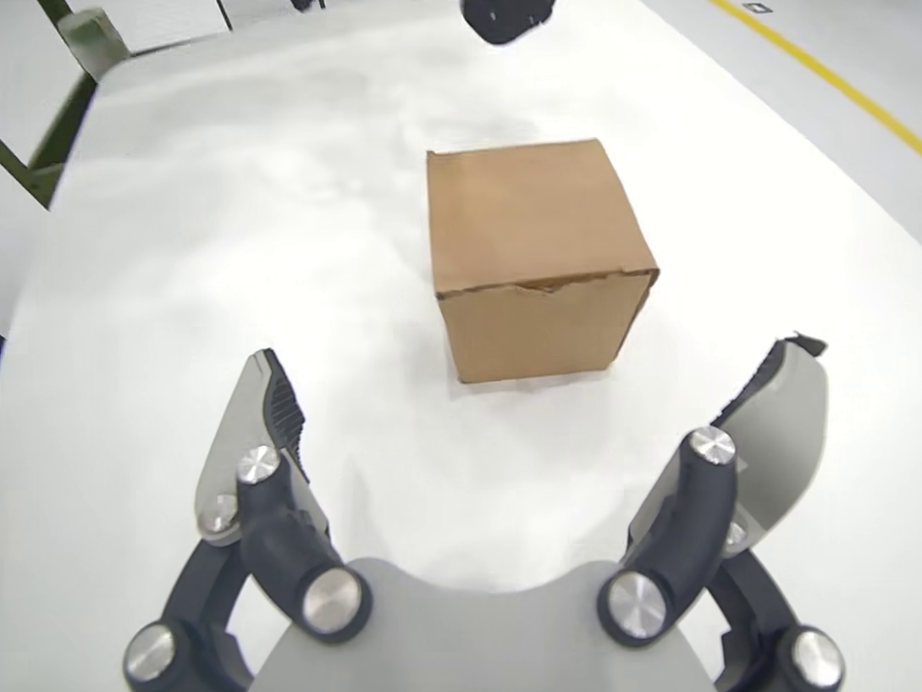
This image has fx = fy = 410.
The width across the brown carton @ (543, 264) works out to 3.2 in.
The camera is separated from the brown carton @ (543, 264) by 5.9 in.
